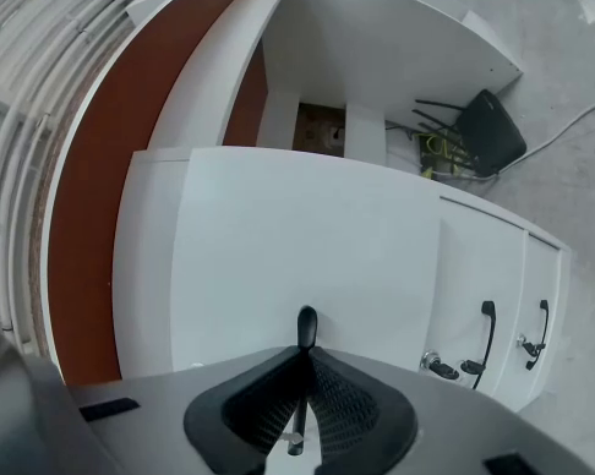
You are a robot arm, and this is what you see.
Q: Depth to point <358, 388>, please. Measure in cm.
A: 5.2cm
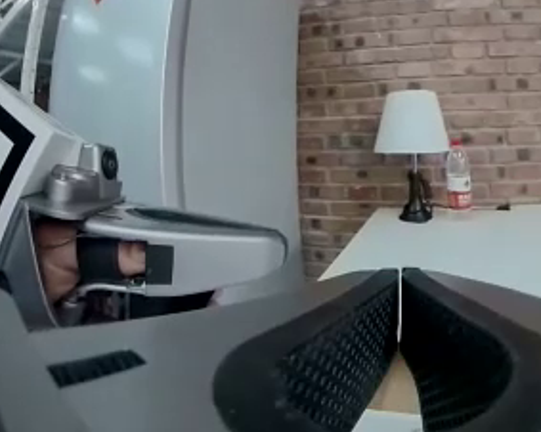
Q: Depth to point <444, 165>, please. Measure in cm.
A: 78.0cm
